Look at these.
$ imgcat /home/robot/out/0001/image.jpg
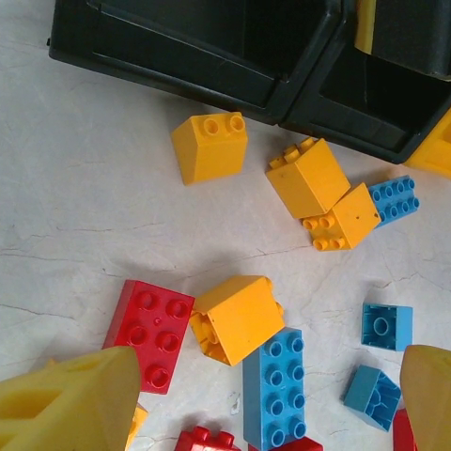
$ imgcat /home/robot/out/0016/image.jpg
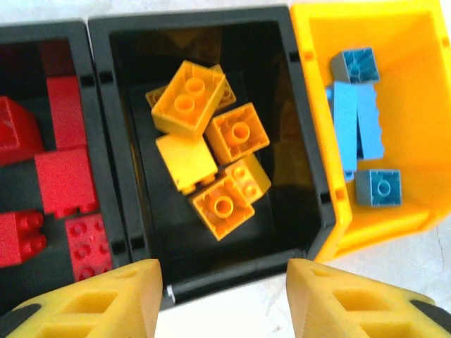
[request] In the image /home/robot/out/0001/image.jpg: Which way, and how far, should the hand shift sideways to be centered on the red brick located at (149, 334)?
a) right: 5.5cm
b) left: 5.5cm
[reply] b)
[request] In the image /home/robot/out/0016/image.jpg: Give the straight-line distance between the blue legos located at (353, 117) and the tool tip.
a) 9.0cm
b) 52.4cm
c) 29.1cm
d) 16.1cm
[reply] d)
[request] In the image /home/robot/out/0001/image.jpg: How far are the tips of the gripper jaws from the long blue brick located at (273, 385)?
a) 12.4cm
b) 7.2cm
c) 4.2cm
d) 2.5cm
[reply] a)
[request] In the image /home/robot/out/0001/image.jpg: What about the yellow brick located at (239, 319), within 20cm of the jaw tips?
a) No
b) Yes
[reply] b)
